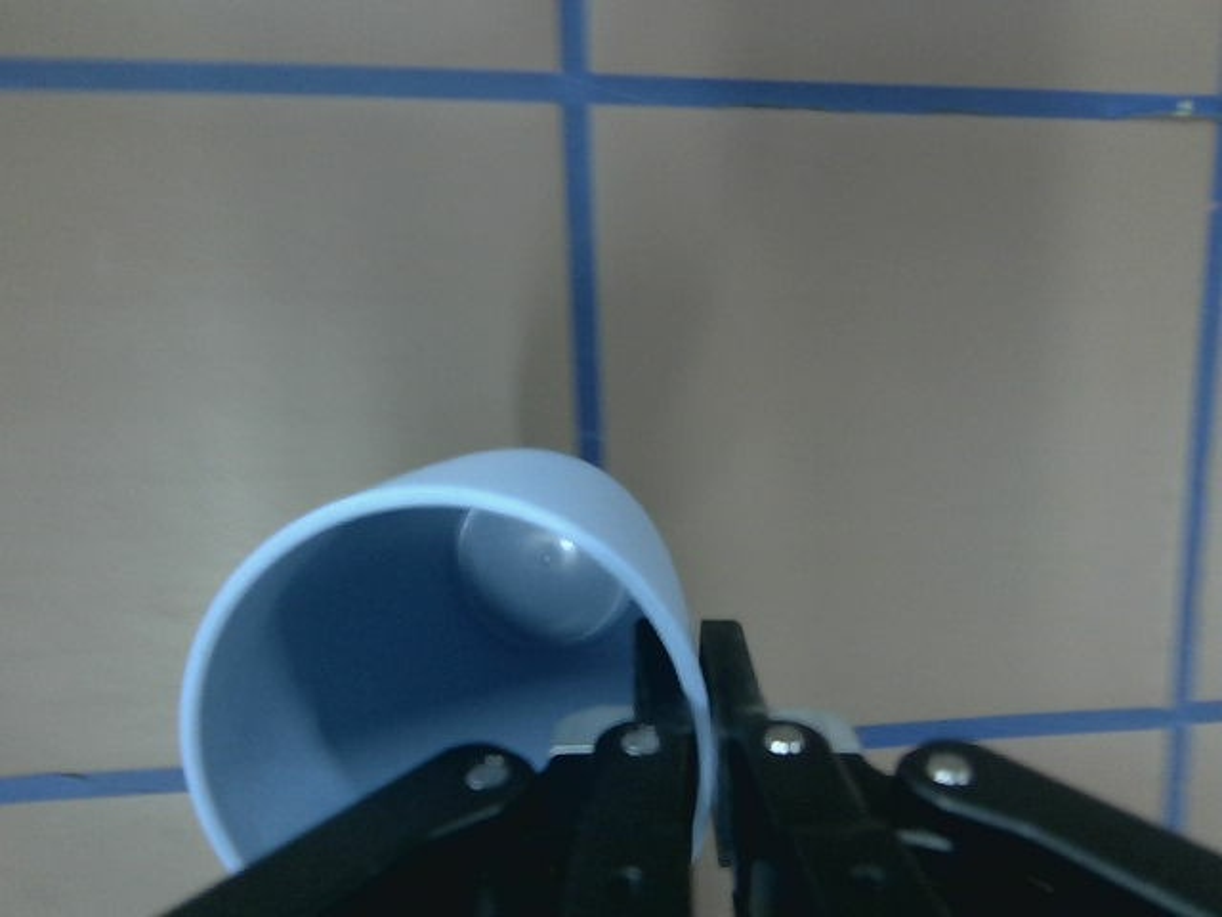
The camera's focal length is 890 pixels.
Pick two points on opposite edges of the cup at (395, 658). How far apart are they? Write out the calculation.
True size ≈ 7.8 cm
Opposite edges: (185, 665), (695, 650)
Apparent size = √((695 - 185)² + (665 - 650)²) = 510 px
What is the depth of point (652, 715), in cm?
12.2
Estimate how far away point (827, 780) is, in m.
0.10
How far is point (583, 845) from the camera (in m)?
0.09
